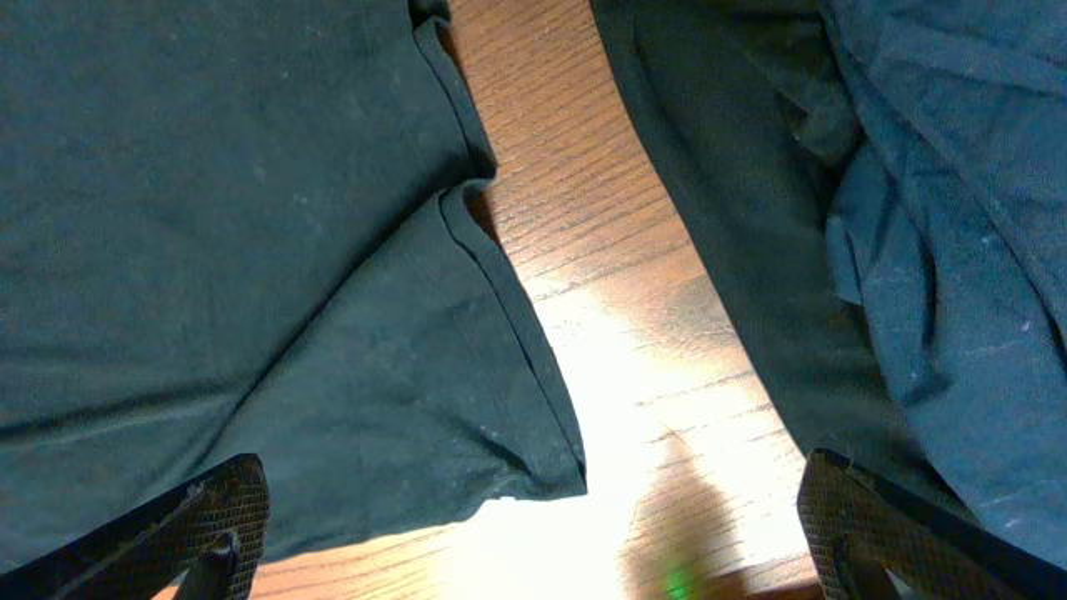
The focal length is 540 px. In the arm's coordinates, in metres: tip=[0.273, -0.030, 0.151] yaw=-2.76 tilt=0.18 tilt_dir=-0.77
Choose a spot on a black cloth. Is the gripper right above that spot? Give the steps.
Black cloth: pixel (736, 97)
Going straight down, the gripper lands at: (556, 279)
Error right in the picture ~ 0.071 m
Error up in the picture ~ 0.079 m
Picture right, in the arm's axes = (cos(yaw), sin(yaw)) = (cos(-2.76), sin(-2.76)) = (-0.928, -0.372)
Picture up, in the arm's axes = (-sin(yaw), cos(yaw)) = (0.372, -0.928)
Move = error right * picture right + error up * picture up = 0.071 * (-0.928, -0.372) + 0.079 * (0.372, -0.928) = (-0.037, -0.100) m
Target = tip + move = (0.273, -0.030) + (-0.037, -0.100) = (0.236, -0.130) m
Distance to move = sqrt((-0.037)**2 + (-0.100)**2) = 0.107 m
Lined up (within 0.02 m)? 0.107 >= 0.02, so no
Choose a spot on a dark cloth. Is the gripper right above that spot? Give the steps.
Dark cloth: pixel (264, 305)
Going straight down, the gripper lands at: (556, 279)
Error right in the picture ~ -0.147 m
Error up in the picture ~ -0.017 m
Picture right, in the arm's axes = (cos(yaw), sin(yaw)) = (cos(-2.76), sin(-2.76)) = (-0.928, -0.372)
Picture up, in the arm's axes = (-sin(yaw), cos(yaw)) = (0.372, -0.928)
Move = error right * picture right + error up * picture up = -0.147 * (-0.928, -0.372) + (-0.017) * (0.372, -0.928) = (0.130, 0.070) m
Target = tip + move = (0.273, -0.030) + (0.130, 0.070) = (0.403, 0.040) m
Distance to move = sqrt(0.130**2 + 0.070**2) = 0.148 m
Lined up (within 0.02 m)? 0.148 >= 0.02, so no
